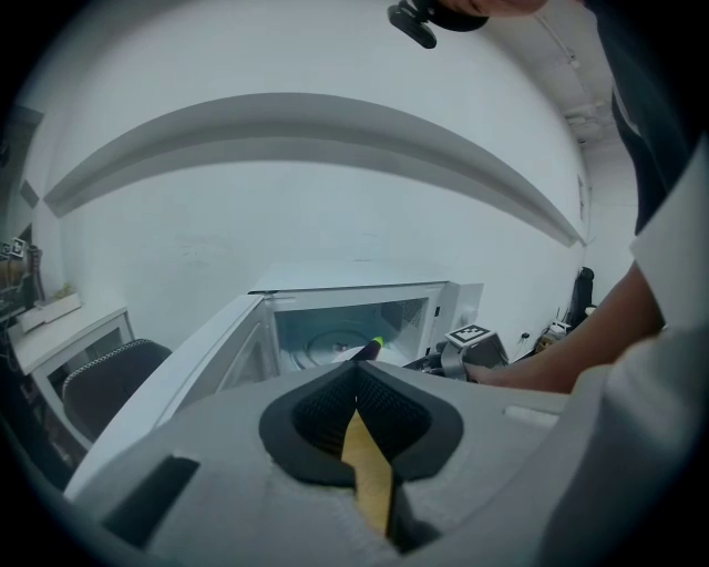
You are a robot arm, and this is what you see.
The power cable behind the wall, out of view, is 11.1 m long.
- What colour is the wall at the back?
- White
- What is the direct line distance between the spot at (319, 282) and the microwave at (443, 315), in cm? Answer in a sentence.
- The distance separating the spot at (319, 282) and the microwave at (443, 315) is roughly 27.0 centimetres.
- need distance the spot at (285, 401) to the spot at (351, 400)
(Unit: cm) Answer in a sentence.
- Going straight from the spot at (285, 401) to the spot at (351, 400) covers 5.1 centimetres.
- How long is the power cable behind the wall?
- 11.1 m
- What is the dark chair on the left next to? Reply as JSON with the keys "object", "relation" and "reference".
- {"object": "dark chair", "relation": "next to", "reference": "white table"}
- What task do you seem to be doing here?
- I seem to be moving a small dark item with a yellow-green tip into or out of an open microwave.
